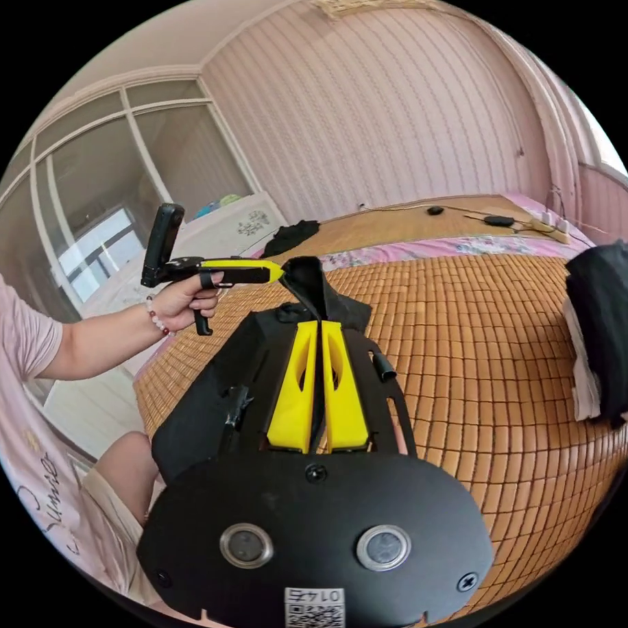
Between the spot at (317, 155) and the spot at (242, 304), what's closest to the camera?
The spot at (242, 304).
How far into the scene is the spot at (206, 348), counting from the camera (cm)?
67.1 centimeters.
Give me the depth of the spot at (331, 214). Report lengths in cm.
171.2 centimeters.
